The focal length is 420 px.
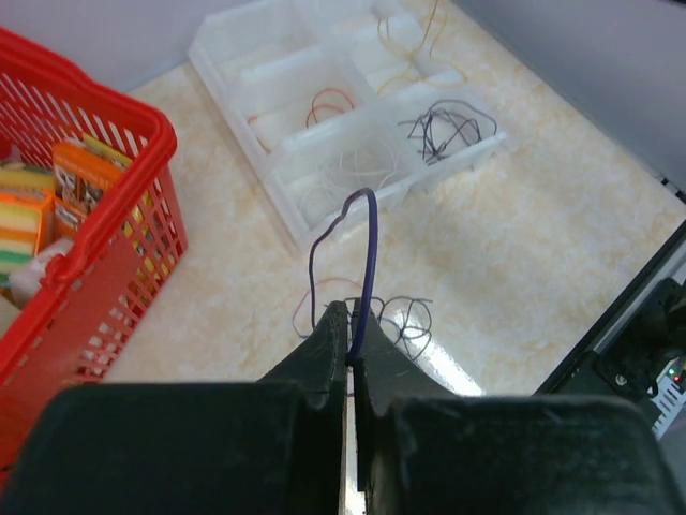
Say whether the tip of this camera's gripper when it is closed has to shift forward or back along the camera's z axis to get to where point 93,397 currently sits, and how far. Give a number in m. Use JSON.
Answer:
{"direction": "back", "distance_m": 0.115}

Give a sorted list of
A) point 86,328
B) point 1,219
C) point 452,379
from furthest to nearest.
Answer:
point 452,379, point 1,219, point 86,328

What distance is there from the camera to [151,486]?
0.030 m

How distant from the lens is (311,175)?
606 millimetres

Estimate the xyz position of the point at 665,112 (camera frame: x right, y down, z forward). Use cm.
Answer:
(51.4, -23.7, 67.2)

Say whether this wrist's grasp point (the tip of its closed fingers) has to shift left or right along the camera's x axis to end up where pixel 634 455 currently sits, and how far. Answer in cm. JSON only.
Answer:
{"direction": "right", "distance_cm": 2.0}

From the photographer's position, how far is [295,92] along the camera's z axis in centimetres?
62.7

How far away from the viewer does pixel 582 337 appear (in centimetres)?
57.4

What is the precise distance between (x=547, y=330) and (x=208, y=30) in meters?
0.642

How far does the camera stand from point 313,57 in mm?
590

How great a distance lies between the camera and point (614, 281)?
2.000 ft

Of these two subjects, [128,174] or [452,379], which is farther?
[452,379]

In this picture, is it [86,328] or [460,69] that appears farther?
[460,69]

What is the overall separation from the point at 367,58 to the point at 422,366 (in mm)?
468

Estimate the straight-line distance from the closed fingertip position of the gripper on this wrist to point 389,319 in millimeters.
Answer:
410

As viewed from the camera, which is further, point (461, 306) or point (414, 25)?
point (414, 25)

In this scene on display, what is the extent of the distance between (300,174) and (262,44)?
0.817 feet

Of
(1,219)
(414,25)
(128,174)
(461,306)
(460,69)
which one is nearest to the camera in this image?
(128,174)

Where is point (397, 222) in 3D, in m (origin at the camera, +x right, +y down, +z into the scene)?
(0.070, -0.051, 0.602)

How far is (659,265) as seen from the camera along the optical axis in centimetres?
62.7

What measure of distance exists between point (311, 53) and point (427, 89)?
172 mm

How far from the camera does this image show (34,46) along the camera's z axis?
1.136ft

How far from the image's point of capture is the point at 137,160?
322mm

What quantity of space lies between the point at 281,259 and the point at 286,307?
0.219 ft

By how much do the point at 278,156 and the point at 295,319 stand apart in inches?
8.32

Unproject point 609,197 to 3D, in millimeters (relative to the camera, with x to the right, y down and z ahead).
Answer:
(415, -96, 661)

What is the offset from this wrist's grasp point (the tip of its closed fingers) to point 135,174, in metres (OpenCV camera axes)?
(-0.165, -0.084, 0.171)
